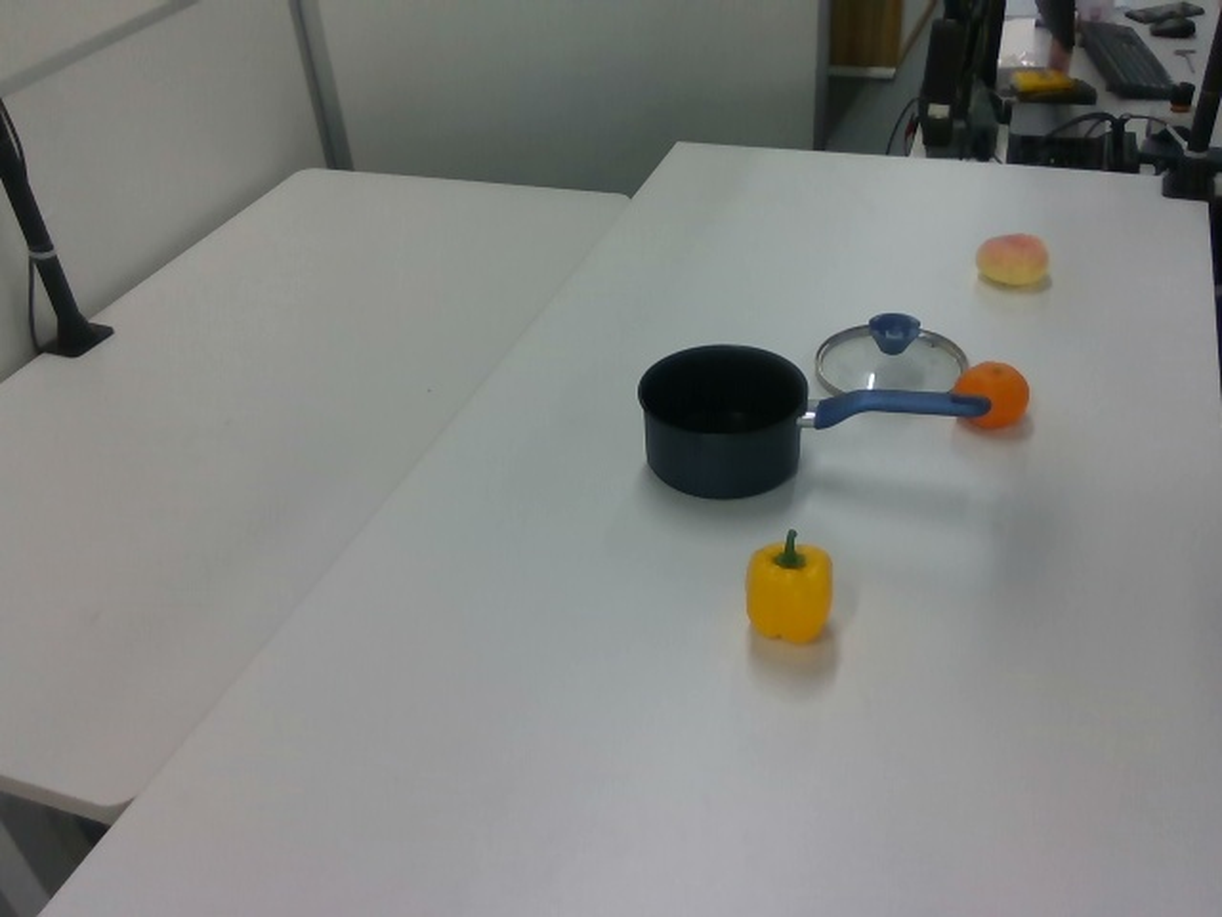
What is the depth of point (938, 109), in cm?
95.9
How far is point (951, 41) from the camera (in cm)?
91.7
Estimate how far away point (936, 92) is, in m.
0.936
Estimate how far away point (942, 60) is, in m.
0.925
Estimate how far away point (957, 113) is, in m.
1.051
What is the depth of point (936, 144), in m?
0.980
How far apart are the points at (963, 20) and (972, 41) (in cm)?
2.5
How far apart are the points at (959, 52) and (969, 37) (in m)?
0.043
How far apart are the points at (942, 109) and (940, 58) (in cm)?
4.7
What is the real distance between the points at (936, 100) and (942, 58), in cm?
3.3
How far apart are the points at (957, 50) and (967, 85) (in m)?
0.126
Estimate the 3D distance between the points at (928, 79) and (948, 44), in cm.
2.9
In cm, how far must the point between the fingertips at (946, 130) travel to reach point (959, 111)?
4.4
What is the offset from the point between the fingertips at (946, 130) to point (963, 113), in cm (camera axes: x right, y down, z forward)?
2.4, -2.4, 2.9
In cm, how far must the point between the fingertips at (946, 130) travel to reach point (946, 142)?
5.0
